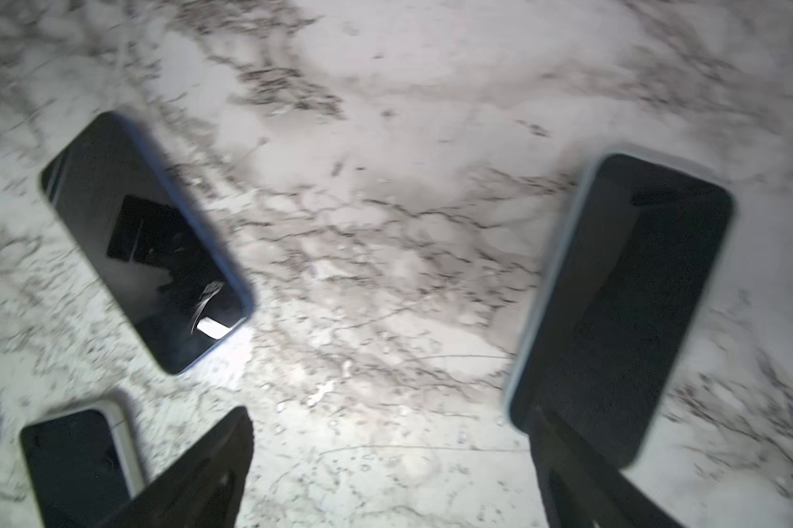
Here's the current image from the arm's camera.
Input: How far forward along the approach axis does the pale-blue-edged phone located at (624, 307) sit relative to the gripper's fingertips? No need to be exact.
Output: I'd say 7 cm.
Input: Measure the sideways offset of the pale-blue-edged phone located at (624, 307) from the jaws. No need to be exact.
Output: From here, 12 cm to the right.
